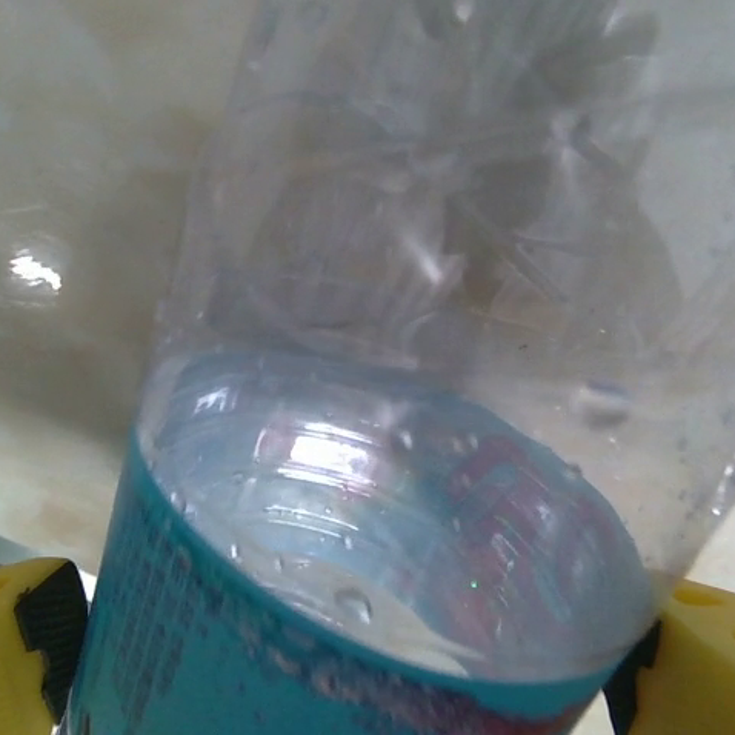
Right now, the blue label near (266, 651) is 37 millimetres from the gripper tips.
